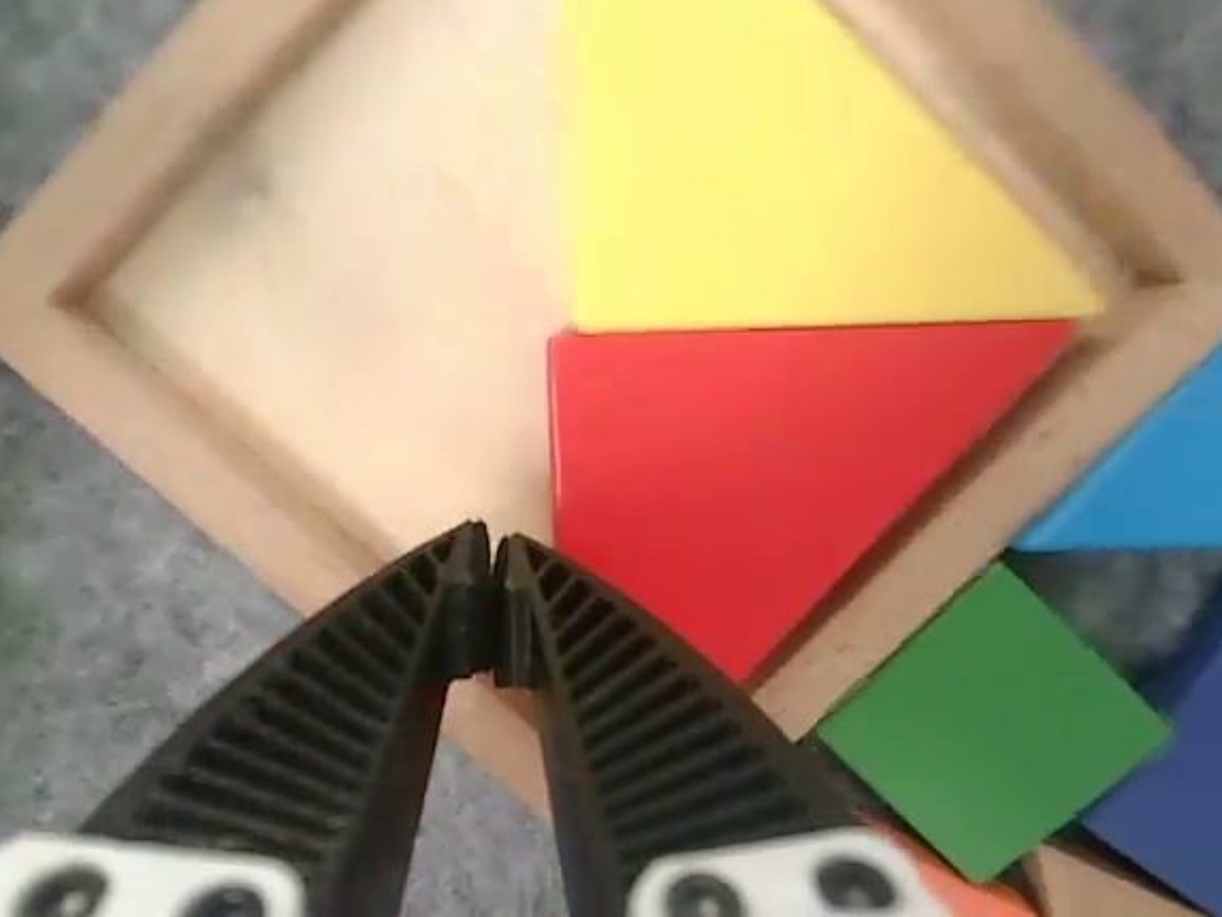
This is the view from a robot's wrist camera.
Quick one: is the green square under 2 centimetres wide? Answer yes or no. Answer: no
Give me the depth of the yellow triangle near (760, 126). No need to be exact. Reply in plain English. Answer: Approximately 12 centimetres.
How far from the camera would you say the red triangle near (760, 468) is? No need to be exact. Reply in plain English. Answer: Somewhere near 13 centimetres.
